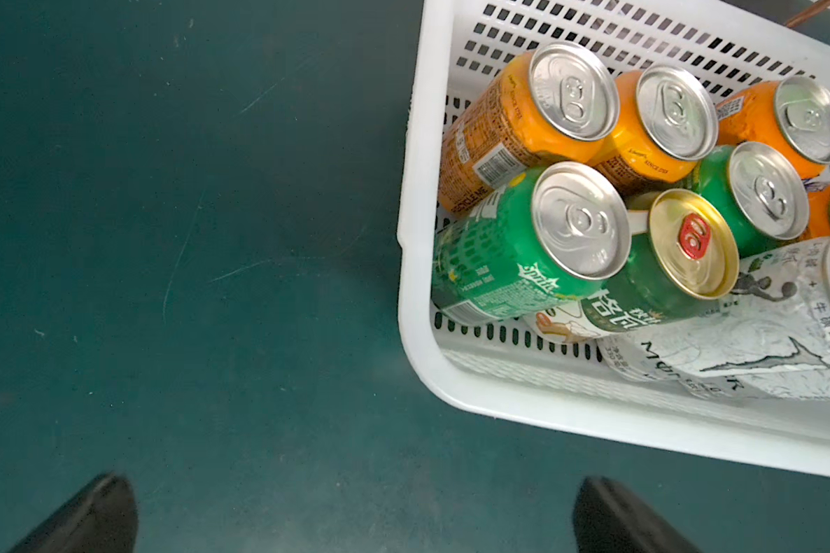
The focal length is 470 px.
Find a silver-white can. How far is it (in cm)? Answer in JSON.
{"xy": [822, 305], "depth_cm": 20.6}
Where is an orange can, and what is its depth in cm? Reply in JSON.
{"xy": [790, 115], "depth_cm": 27.6}
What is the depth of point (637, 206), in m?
0.243
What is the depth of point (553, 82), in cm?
23.8
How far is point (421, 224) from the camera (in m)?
0.214
